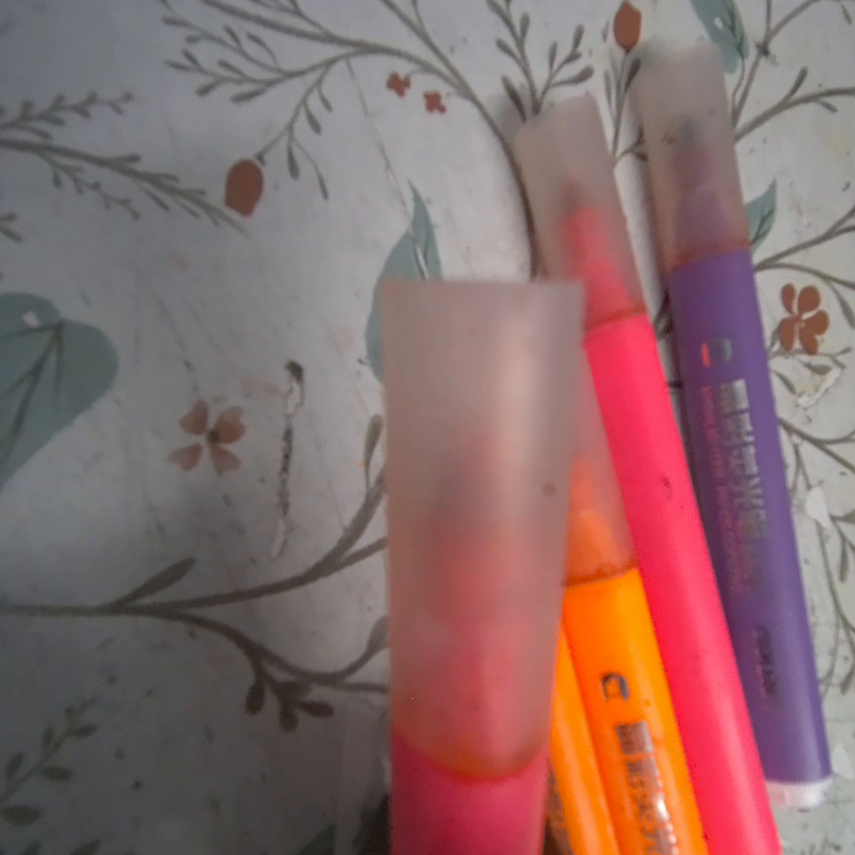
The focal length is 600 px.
Cropping slivers off the image's upper edge, which object is lost sooner, the purple pen at column 750, row 540 or the orange pen at column 643, row 781? Answer: the purple pen
Sorting by position in the frame with the lowest in the image listed first, which of the orange pen at column 643, row 781 or the purple pen at column 750, row 540 comes first? Answer: the orange pen
Would a small pan to the right move the orange pen at column 643, row 781 closer to the edge of the picture? Answer: no
